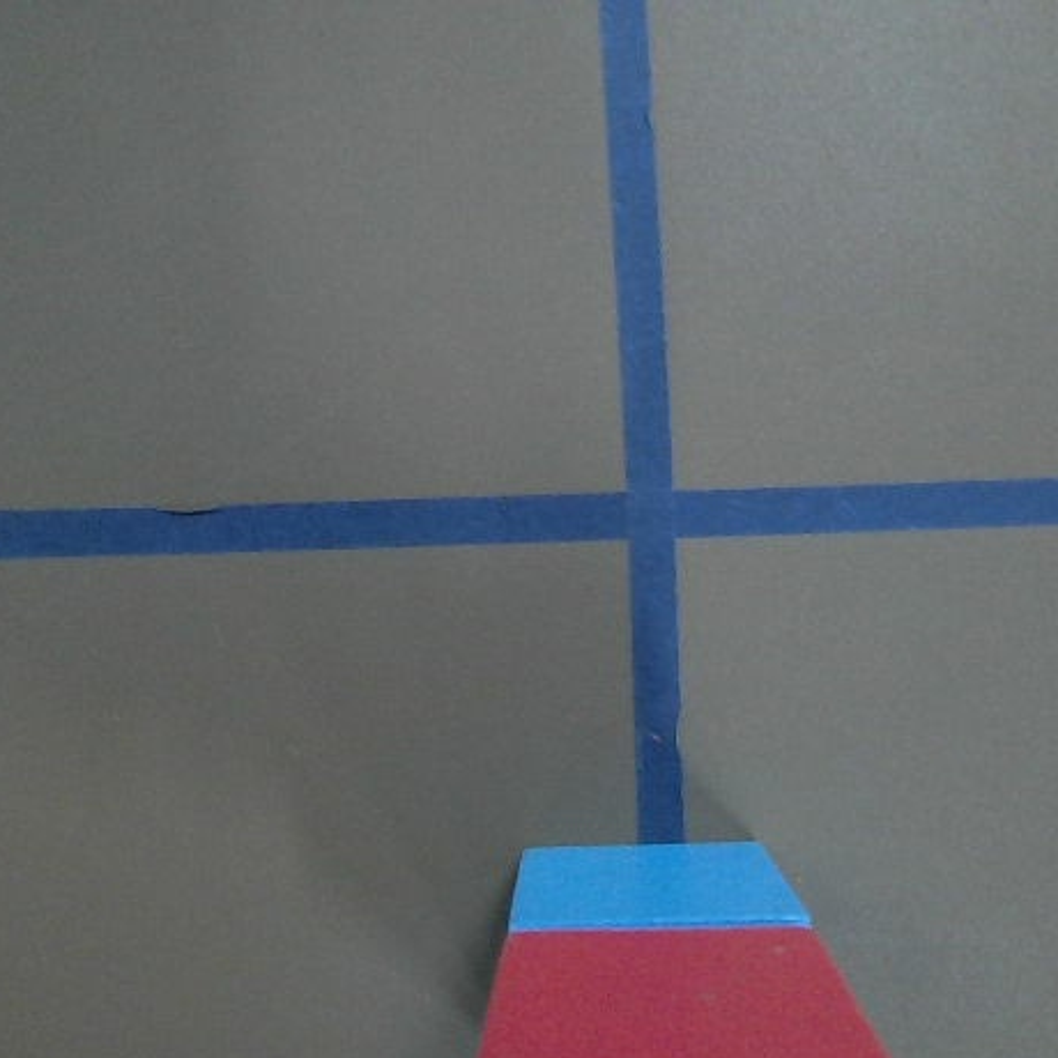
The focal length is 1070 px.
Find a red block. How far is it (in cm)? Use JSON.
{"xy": [714, 1013], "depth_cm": 14.5}
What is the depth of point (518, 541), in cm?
22.4
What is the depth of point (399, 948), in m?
0.222
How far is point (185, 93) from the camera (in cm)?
22.3
